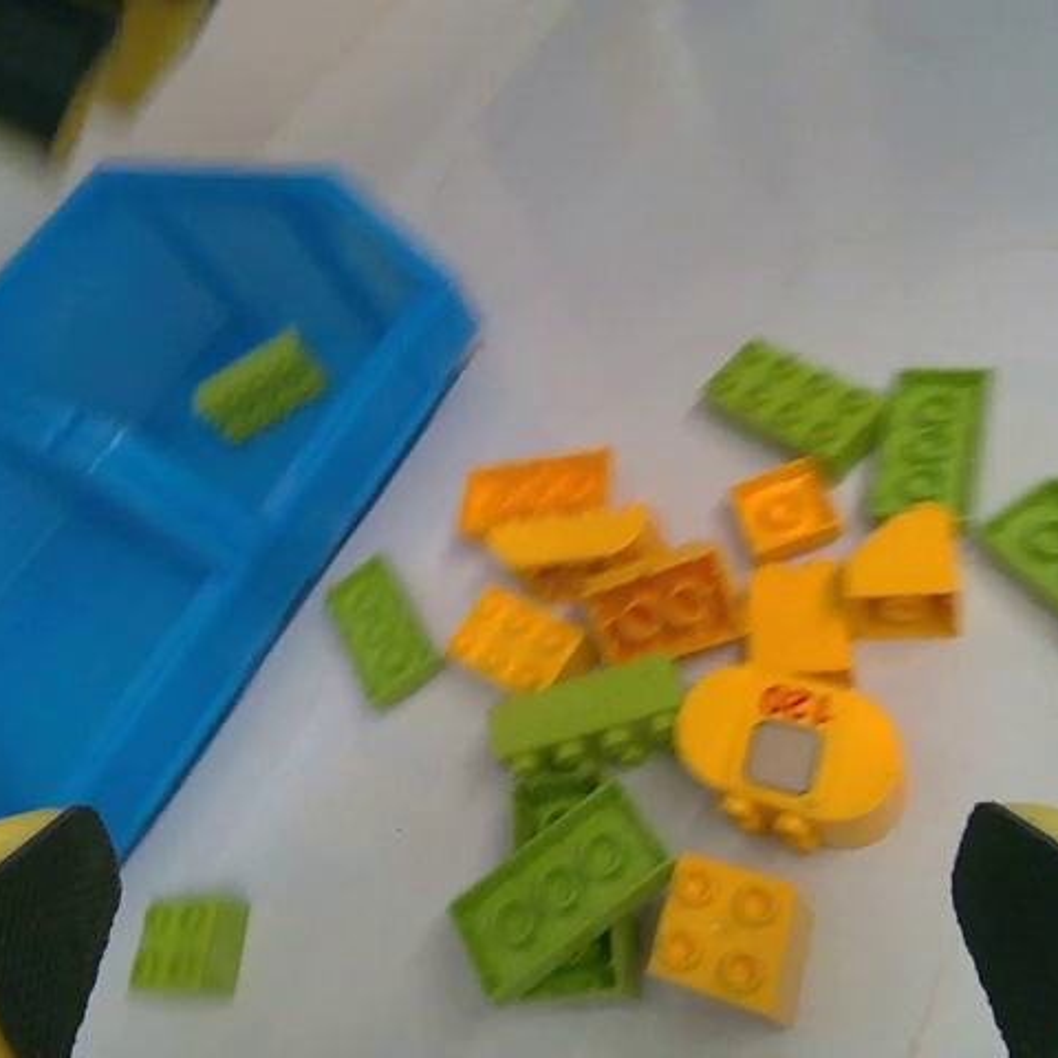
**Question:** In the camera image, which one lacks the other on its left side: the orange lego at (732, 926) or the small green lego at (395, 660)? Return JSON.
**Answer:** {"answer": "the small green lego"}

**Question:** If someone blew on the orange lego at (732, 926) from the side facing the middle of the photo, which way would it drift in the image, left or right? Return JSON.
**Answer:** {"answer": "right"}

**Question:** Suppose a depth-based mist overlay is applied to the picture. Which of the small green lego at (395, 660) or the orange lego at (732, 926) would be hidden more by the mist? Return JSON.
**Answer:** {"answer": "the small green lego"}

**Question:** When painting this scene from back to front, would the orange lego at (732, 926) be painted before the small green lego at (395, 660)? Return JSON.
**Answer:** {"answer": "no"}

